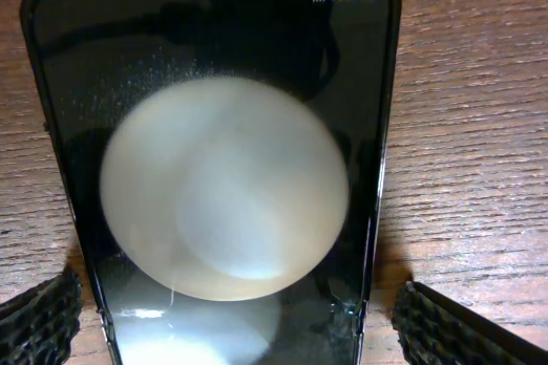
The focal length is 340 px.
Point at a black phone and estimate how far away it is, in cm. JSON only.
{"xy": [123, 41], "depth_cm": 7.1}
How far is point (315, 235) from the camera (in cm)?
8.1
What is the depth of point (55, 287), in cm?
8.4
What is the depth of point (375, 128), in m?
0.079
